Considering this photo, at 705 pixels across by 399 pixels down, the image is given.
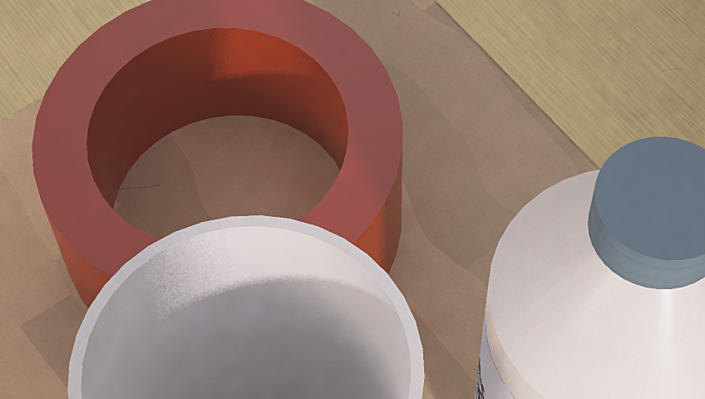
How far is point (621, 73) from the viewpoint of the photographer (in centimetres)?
128.1

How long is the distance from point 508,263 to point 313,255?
4.9 centimetres

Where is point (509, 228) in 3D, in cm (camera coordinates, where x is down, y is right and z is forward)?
(0.7, 3.7, 37.6)

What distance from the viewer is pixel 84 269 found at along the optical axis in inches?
17.60

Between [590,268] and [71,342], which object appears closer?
[590,268]

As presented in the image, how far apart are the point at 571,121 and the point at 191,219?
79.6 cm

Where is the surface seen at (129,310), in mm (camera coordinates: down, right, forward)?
(27, -54, 380)

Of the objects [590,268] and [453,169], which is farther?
[453,169]

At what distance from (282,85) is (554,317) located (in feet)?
0.565

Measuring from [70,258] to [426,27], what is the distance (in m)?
0.153

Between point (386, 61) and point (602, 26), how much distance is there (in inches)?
31.83

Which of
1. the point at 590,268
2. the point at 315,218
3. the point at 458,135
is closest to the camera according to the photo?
the point at 590,268

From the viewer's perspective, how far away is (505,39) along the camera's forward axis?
130.1cm

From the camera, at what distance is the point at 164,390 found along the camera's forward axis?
1.356 feet

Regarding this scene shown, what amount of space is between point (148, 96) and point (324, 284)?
0.127m

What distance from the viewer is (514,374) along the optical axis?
362 millimetres

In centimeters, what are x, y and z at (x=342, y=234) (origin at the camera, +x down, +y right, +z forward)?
(1.0, -0.3, 43.9)

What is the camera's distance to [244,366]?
42.9 centimetres

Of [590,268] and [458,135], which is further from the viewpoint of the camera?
[458,135]

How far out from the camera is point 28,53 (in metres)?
1.304

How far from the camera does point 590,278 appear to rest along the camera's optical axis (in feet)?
1.124

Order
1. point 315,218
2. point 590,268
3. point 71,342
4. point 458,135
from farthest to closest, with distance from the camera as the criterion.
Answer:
point 458,135 → point 71,342 → point 315,218 → point 590,268

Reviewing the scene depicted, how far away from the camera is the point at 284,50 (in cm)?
47.8
